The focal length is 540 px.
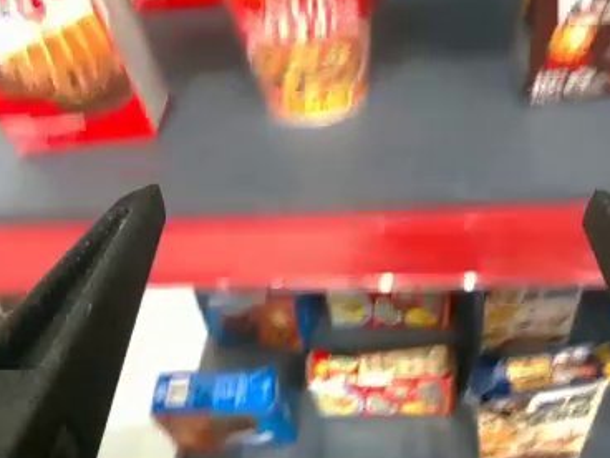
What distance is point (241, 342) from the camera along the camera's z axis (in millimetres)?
686

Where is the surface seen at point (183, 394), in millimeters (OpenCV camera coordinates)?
(-129, 175, 588)

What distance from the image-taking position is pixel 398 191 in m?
0.28

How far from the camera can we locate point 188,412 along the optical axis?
0.58 meters

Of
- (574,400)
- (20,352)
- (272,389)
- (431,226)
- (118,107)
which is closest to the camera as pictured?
(20,352)

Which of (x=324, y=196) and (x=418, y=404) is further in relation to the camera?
(x=418, y=404)

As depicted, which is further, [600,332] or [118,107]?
[600,332]

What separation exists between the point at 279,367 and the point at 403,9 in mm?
440

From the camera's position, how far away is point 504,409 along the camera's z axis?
0.47 meters

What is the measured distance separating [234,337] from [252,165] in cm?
40.8

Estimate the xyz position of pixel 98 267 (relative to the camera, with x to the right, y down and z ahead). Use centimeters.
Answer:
(-3.7, 0.7, 9.9)

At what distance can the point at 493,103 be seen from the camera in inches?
12.38

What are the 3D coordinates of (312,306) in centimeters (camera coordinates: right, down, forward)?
(1.0, 9.5, 67.7)

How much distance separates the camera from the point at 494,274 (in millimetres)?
271

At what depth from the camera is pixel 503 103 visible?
313 millimetres

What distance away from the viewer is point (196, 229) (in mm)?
292

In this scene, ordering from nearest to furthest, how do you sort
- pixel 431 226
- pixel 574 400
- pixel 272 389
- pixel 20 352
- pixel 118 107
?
pixel 20 352
pixel 431 226
pixel 118 107
pixel 574 400
pixel 272 389

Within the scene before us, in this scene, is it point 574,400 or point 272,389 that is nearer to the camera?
point 574,400

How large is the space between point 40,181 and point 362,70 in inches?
7.94

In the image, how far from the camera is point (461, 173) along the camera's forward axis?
11.03 inches

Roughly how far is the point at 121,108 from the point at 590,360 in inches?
16.73

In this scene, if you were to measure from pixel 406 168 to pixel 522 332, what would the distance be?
0.39 meters

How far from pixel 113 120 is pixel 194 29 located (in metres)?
0.14
